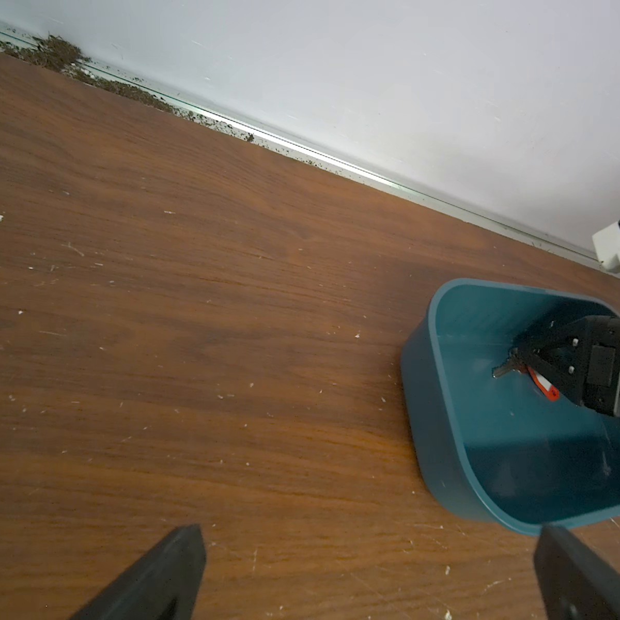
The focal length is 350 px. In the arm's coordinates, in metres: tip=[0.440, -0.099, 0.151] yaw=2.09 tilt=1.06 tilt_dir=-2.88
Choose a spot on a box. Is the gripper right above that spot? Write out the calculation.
Box: at (416, 424)
Going straight down, the gripper lands at: (265, 544)
Gap right in the picture ≈ 0.091 m
Gap up in the picture ≈ 0.069 m
Picture right, in the arm's axes = (cos(yaw), sin(yaw)) = (cos(2.09), sin(2.09)) = (-0.496, 0.868)
Picture up, in the arm's axes = (-sin(yaw), cos(yaw)) = (-0.868, -0.496)
Move = gap right × picture right + gap up × picture up = 0.091 × (-0.496, 0.868) + 0.069 × (-0.868, -0.496) = (-0.105, 0.045) m
Target = tip + move = (0.440, -0.099) + (-0.105, 0.045) = (0.335, -0.054) m
Distance to move = √((-0.105)² + 0.045²) = 0.114 m
Lined up (within 0.02 m)? 0.114 ≥ 0.02, so no
